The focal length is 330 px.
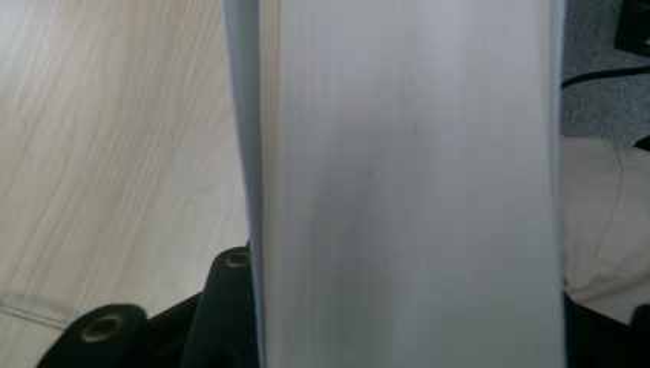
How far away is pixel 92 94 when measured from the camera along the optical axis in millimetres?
287

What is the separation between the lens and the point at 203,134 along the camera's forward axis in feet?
0.938

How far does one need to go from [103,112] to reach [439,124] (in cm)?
31.3

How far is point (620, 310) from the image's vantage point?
0.342 m

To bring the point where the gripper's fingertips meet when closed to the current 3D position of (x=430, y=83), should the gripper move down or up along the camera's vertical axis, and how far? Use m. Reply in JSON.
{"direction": "up", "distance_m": 0.026}

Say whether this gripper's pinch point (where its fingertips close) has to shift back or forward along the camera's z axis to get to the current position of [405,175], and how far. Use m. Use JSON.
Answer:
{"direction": "back", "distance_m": 0.053}

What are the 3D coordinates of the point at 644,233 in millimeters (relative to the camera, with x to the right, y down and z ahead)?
(334, 52, 346)

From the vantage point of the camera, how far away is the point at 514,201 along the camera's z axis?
0.060 meters

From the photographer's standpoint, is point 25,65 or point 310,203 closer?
point 310,203

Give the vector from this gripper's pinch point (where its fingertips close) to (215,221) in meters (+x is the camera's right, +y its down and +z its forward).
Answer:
(-0.100, 0.023, 0.161)

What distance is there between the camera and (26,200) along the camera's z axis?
27.1 cm

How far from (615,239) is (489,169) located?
1.329 feet

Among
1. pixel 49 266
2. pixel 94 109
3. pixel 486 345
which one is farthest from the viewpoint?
pixel 94 109

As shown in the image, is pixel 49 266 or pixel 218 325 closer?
pixel 218 325

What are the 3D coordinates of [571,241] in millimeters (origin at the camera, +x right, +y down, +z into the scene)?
(262, 61, 352)

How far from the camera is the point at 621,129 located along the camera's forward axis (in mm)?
1050

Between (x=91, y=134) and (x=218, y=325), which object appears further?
(x=91, y=134)

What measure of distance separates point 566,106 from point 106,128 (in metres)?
1.241

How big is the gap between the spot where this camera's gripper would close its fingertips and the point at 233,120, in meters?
0.207

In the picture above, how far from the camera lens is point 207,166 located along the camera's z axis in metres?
0.282

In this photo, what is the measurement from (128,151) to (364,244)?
0.284 metres

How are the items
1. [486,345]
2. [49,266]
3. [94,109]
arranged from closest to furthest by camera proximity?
[486,345] < [49,266] < [94,109]

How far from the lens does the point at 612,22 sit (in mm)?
1094

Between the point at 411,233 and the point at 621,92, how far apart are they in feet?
4.633

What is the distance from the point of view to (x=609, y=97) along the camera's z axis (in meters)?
1.063

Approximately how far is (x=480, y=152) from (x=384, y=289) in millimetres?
31

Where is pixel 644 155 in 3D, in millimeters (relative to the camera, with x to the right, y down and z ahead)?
(377, -34, 391)
